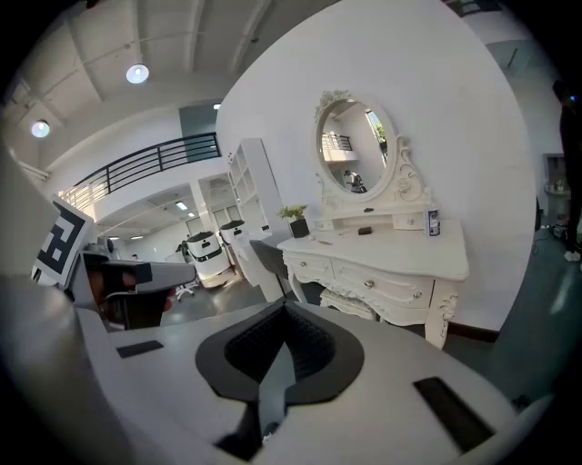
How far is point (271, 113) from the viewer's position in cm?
110.7

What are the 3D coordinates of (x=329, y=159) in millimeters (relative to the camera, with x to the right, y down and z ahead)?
(279, -521, 867)

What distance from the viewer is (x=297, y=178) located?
1197 mm

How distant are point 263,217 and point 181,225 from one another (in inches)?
126.46

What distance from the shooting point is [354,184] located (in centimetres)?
79.9

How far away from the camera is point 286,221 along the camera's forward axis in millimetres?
1620

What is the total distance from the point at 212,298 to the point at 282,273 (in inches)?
69.98

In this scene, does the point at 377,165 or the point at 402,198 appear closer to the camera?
the point at 402,198

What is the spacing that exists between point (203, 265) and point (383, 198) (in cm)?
280.1

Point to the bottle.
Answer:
[434,222]

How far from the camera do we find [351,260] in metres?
0.481

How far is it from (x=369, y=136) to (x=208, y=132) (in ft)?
13.179

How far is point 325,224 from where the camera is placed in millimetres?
930

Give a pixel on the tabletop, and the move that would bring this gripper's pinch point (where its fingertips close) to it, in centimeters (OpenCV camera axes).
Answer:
[400,259], offset (34.5, 2.3, 24.3)

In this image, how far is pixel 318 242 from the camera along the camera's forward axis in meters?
0.748

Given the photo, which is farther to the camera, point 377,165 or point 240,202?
point 240,202

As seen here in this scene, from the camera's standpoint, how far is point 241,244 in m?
1.542

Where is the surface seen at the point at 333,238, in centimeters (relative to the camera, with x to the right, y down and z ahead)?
(24.3, 2.3, 74.1)

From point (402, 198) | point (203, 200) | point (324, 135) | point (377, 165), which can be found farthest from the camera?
point (203, 200)
